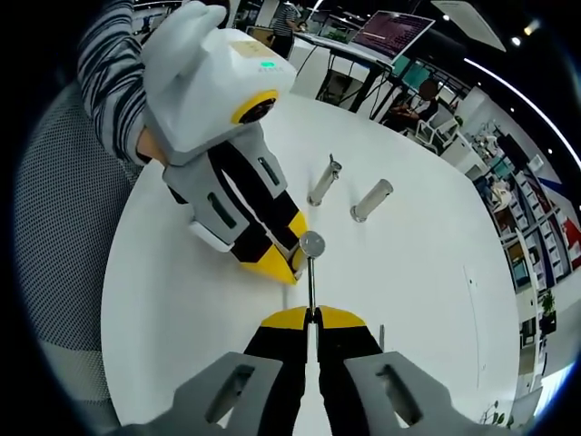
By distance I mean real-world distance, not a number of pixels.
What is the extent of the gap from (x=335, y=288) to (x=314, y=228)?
0.071 m

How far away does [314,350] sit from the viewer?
0.146m

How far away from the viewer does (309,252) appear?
0.128 m

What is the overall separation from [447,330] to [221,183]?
1.150 feet

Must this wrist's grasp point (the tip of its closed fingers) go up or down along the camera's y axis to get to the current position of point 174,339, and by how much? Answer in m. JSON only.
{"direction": "down", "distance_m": 0.037}

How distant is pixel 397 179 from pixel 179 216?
0.371 metres

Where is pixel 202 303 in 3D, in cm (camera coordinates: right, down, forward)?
(-8.5, 7.0, 13.9)

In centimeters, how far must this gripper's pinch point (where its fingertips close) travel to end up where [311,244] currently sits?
4.7

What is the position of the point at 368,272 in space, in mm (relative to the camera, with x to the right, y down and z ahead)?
(77, 59, 210)

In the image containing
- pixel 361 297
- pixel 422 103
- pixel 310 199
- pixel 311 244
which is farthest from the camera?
pixel 422 103

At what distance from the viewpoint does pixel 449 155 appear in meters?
2.380

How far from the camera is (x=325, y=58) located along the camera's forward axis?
126.4 centimetres

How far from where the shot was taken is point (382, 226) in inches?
10.16

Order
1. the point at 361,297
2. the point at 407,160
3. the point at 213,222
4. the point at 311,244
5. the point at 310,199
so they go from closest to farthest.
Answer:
1. the point at 213,222
2. the point at 311,244
3. the point at 361,297
4. the point at 310,199
5. the point at 407,160

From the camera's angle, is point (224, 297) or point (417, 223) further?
point (417, 223)

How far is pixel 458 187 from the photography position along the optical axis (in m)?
0.518

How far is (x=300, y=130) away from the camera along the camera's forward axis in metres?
0.317

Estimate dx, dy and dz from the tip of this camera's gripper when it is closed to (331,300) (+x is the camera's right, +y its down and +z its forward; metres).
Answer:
(0.026, 0.016, 0.054)

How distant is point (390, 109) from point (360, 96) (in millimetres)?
1515

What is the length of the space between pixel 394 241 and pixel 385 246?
0.079ft

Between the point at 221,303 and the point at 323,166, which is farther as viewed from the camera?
the point at 323,166

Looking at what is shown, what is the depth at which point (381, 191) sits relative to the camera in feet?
0.664

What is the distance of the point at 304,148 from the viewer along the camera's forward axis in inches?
11.46

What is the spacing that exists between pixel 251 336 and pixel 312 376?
6.8 cm

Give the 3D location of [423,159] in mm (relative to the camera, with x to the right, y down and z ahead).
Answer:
(371, -192, 481)

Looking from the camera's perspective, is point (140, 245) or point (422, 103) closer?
point (140, 245)

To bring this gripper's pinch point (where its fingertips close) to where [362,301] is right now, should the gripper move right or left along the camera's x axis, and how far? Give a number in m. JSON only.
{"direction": "right", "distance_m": 0.062}
